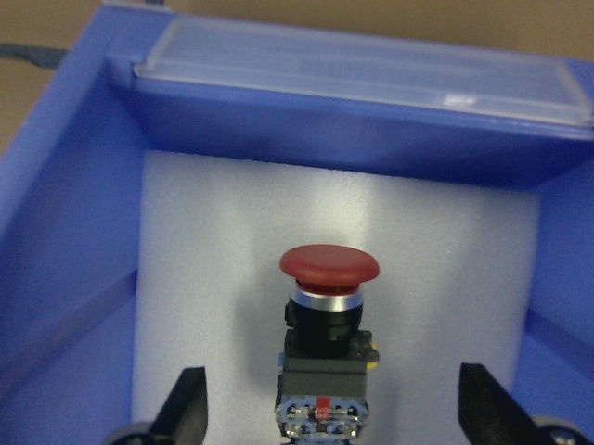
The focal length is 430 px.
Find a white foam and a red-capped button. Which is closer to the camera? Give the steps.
White foam: pixel (452, 246), depth ≈ 19.1 cm
Red-capped button: pixel (325, 268), depth ≈ 16.2 cm
Comparison: 16.2 < 19.1
Closer to the camera: red-capped button
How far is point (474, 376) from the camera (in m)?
0.14
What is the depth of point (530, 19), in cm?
20.4
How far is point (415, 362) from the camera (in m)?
0.20
